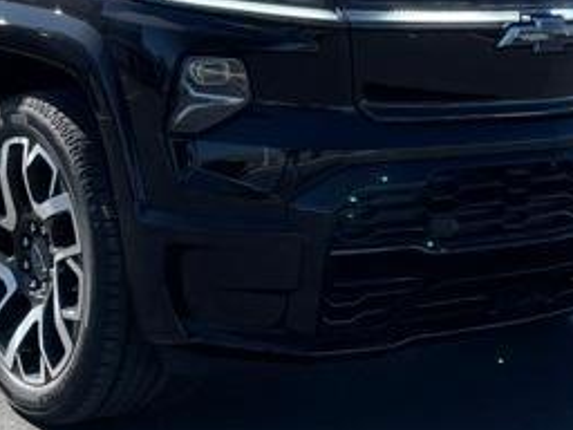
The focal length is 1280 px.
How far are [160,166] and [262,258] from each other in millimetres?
324

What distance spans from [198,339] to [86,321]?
353 mm

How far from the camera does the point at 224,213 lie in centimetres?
298

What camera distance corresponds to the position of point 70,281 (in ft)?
11.3

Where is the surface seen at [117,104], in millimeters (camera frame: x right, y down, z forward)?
(-407, -266, 3067)

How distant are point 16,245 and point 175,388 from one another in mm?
714

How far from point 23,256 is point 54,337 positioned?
0.26 m

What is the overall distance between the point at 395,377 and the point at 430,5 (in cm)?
142

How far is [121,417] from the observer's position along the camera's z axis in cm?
370

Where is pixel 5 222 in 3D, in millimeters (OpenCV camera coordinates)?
(-792, 23, 3602)

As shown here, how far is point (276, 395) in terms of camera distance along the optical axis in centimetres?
395

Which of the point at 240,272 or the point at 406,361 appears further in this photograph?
the point at 406,361

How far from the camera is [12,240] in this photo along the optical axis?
11.9ft

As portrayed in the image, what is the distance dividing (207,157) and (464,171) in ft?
2.03

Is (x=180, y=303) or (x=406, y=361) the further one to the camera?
(x=406, y=361)

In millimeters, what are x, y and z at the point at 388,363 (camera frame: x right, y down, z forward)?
(326, 476, 4236)

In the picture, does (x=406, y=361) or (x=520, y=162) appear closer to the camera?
(x=520, y=162)

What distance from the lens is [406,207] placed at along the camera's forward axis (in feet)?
9.93

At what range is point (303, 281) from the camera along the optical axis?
299 centimetres

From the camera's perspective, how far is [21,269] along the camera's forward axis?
362cm

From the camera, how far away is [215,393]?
3961 mm
